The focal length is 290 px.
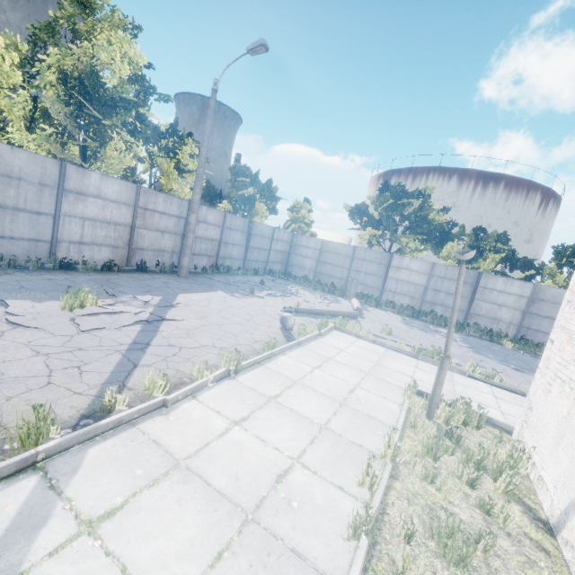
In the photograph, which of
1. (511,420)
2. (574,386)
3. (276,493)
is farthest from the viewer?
(511,420)

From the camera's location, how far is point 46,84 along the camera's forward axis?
1198cm

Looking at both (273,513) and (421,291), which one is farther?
(421,291)

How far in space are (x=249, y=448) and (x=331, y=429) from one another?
4.83ft

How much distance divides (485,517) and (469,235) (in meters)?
26.0

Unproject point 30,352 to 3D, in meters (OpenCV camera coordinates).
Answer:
(-4.31, 1.09, 4.83)

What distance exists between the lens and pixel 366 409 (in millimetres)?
5488

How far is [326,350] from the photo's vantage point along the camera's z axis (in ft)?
27.0

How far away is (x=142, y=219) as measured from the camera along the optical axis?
1314 centimetres

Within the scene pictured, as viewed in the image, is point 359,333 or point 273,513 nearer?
point 273,513

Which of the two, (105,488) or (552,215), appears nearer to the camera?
(105,488)

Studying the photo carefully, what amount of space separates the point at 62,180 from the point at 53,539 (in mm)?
11344

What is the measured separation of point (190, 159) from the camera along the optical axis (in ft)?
68.4

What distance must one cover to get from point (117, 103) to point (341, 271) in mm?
17713

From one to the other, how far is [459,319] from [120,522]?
861 inches

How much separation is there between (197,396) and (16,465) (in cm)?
222

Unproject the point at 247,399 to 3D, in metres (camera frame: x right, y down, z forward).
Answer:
(-0.68, 1.91, 4.91)

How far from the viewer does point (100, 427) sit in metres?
3.43

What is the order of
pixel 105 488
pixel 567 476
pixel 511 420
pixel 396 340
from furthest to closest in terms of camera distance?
pixel 396 340 > pixel 511 420 > pixel 567 476 > pixel 105 488

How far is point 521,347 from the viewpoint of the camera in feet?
49.0

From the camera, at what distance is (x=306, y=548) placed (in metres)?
2.70

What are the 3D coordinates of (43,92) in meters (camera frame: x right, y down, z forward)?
(-9.53, -7.64, 11.23)

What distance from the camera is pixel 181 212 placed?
14.8 m
